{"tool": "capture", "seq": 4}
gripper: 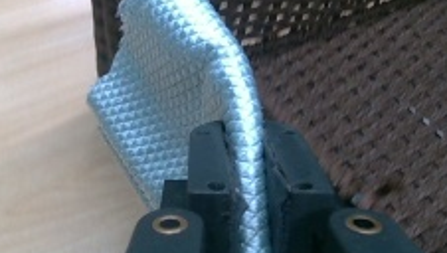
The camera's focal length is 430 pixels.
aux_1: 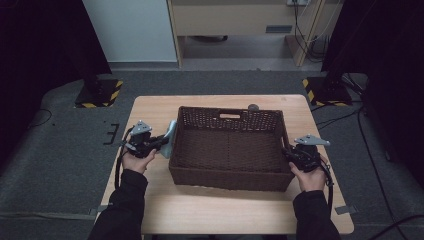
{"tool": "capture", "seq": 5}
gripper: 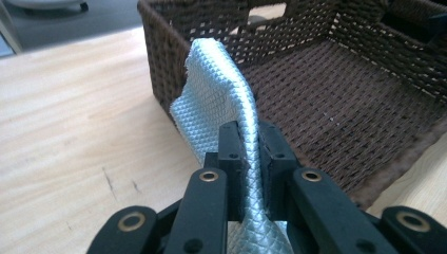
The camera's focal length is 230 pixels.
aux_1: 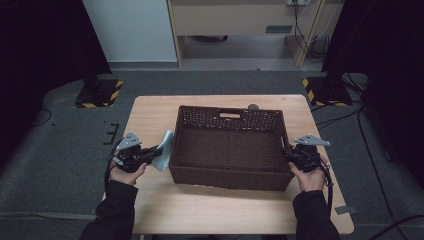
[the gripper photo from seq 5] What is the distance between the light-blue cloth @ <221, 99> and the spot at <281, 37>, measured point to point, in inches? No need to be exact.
12 in.
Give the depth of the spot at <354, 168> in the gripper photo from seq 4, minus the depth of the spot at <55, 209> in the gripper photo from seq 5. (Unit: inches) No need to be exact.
2 in.
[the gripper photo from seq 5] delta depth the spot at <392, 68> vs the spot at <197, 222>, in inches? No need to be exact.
13 in.
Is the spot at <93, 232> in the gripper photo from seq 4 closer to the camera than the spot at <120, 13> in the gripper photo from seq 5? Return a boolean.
True
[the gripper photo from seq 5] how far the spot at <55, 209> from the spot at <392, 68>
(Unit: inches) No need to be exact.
20 in.
